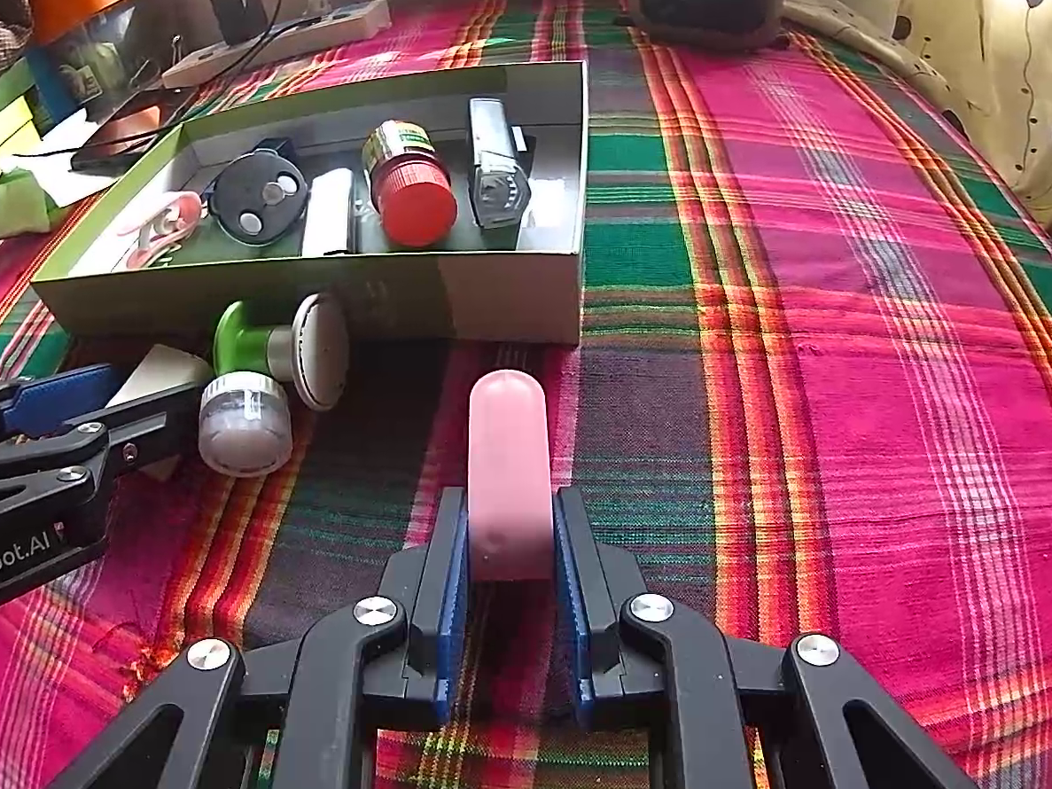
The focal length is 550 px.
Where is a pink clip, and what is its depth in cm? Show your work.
Position in the image: (510, 467)
Edges: (468, 476), (550, 474)
Apparent size = sqrt((550 - 468)^2 + (476 - 474)^2) = 82 px
True size: about 1.7 cm
Depth = focal length * true size / apparent size = 550 * 1.7 / 82 = 11.4 cm
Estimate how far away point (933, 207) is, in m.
0.192
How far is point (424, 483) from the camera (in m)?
0.139
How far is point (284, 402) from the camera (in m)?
0.144
